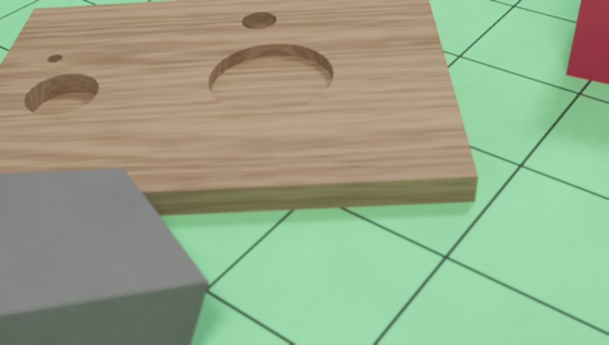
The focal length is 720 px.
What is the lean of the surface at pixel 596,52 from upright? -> about 0 degrees
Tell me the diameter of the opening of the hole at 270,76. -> about 5 cm
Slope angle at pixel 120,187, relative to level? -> about 25 degrees
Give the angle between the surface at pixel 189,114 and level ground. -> about 0 degrees
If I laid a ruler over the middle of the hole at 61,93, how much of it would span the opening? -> about 3 cm
